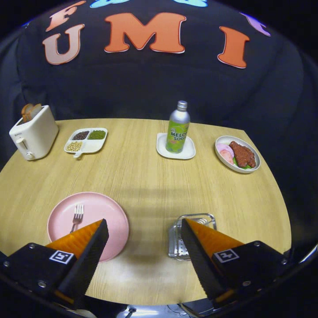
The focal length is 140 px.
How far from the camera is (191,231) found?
0.12 meters

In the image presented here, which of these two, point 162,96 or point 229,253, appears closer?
point 229,253

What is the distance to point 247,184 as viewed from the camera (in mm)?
414

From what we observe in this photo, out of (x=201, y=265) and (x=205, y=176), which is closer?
(x=201, y=265)

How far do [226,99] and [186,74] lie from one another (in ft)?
0.78

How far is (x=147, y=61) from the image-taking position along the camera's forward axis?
0.47 meters

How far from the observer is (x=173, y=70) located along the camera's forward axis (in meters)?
0.50

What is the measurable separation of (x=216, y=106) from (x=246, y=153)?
32.0 cm

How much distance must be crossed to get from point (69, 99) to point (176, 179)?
2.389ft

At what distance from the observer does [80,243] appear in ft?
0.26

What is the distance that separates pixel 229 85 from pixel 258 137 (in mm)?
418

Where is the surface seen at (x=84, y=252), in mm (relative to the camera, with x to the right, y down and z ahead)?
(-50, 74, 70)

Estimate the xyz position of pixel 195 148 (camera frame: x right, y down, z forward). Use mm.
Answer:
(136, -44, 519)

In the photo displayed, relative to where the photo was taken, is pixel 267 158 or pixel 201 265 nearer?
pixel 201 265

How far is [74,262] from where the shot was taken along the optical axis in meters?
0.05

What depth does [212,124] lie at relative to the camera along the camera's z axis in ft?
2.35

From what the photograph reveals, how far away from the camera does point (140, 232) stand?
0.29 meters
